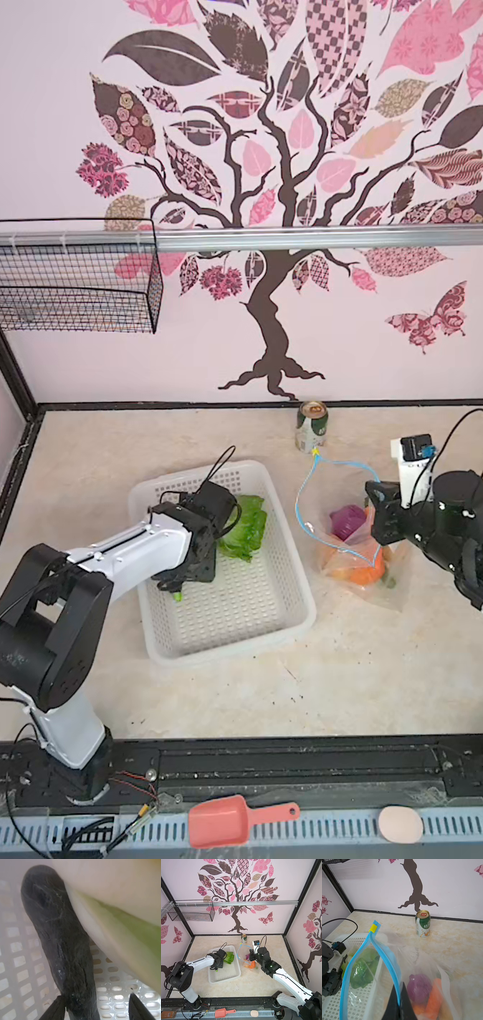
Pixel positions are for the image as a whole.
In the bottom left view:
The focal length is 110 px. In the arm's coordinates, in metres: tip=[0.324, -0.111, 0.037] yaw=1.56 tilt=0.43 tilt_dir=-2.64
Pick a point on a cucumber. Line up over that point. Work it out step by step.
Cucumber: at (59, 933)
Spot straight below the gripper: (95, 999)
Gap right in the image ≈ -0.020 m
Gap up in the image ≈ 0.056 m
Image right, in the arm's axes = (cos(yaw), sin(yaw)) = (cos(1.56), sin(1.56)) = (0.011, 1.000)
Image up, in the arm's axes = (-sin(yaw), cos(yaw)) = (-1.000, 0.011)
Move = gap right · image right + gap up · image up = -0.020 · (0.011, 1.000) + 0.056 · (-1.000, 0.011) = (-0.056, -0.019) m
New position = tip + move = (0.324, -0.111) + (-0.056, -0.019) = (0.268, -0.130) m
Distance to move = √((-0.056)² + (-0.019)²) = 0.059 m
Lined up to begin with (within 0.02 m)? 0.059 ≥ 0.02, so no
